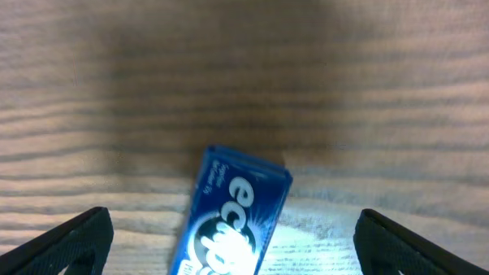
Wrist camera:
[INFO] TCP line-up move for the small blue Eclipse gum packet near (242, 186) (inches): right by 0.2, up by 0.1
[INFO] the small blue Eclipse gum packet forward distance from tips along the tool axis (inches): 0.6
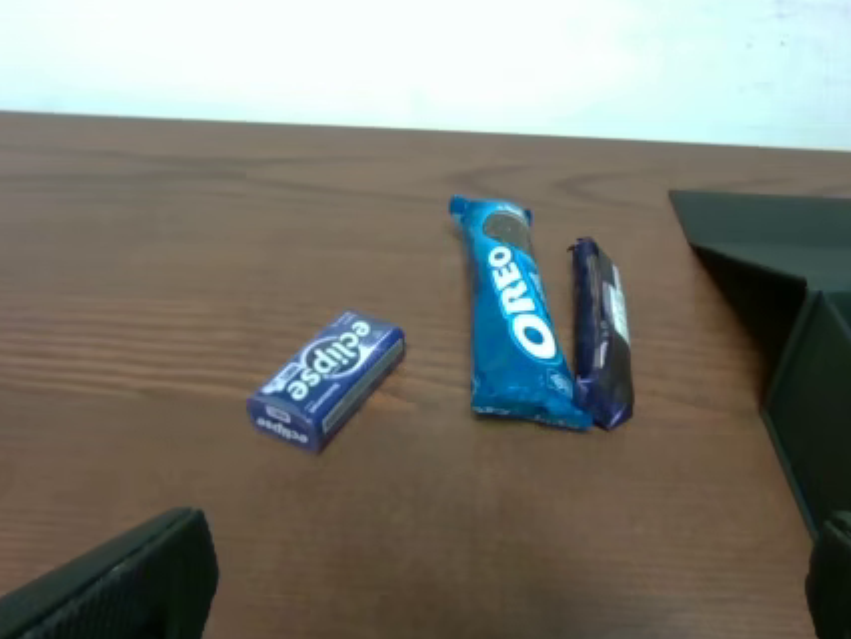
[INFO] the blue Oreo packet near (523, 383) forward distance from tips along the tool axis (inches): 7.3
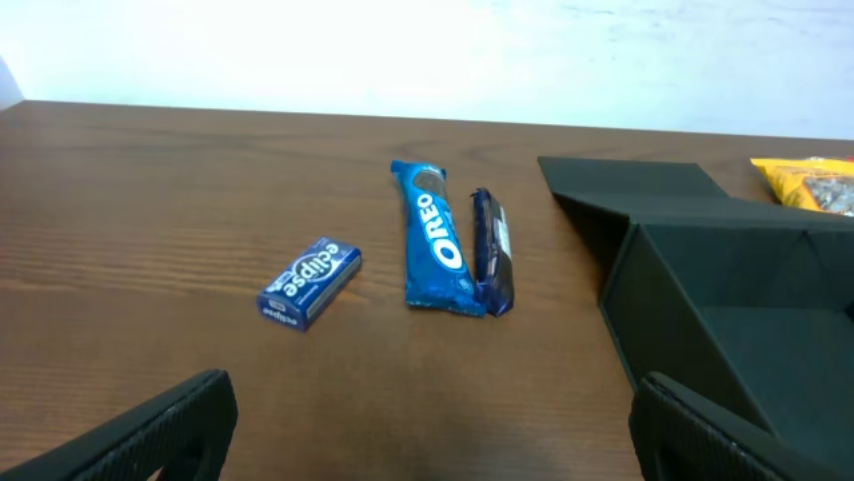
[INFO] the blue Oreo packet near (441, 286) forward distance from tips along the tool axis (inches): 7.3
